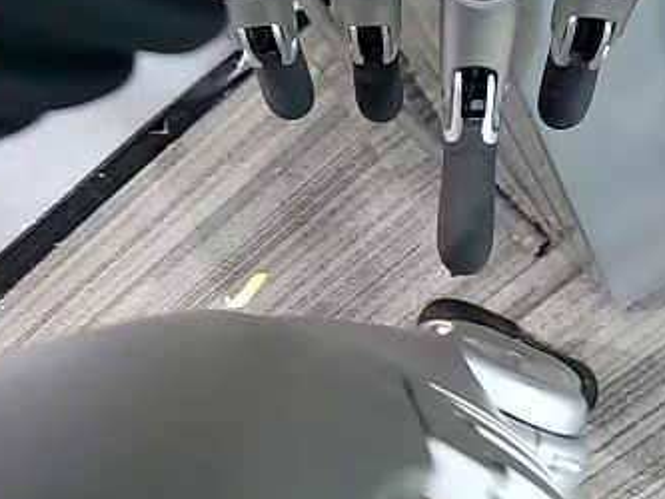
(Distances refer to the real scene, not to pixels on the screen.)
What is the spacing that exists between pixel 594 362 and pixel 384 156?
0.302m

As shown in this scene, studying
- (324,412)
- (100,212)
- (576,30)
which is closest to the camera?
(576,30)

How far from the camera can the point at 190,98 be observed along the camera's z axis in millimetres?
812

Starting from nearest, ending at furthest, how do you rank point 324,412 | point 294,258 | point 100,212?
point 324,412, point 294,258, point 100,212

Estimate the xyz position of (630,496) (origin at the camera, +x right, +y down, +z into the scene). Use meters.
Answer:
(0.271, 0.226, 0.545)

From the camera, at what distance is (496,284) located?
61.5 cm

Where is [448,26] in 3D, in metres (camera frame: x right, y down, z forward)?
(0.026, -0.049, 0.138)

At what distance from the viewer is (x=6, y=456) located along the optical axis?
4.38 inches

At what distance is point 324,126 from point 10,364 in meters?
0.591

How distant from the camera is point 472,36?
0.136 meters

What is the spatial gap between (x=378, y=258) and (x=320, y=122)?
0.172 meters

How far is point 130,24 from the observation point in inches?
2.58

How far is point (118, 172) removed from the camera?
0.846 meters

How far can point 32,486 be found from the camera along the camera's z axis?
9.4 centimetres

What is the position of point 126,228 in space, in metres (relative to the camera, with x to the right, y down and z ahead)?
(-0.252, -0.026, 0.833)

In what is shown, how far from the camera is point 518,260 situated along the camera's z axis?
1.996 feet

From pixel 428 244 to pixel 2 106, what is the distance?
0.592 meters

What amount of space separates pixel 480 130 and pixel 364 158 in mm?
524

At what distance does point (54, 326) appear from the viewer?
870mm

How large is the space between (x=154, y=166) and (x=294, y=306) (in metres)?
0.270

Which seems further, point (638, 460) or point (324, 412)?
point (638, 460)

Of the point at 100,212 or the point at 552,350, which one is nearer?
the point at 552,350

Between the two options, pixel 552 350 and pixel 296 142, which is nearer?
pixel 552 350
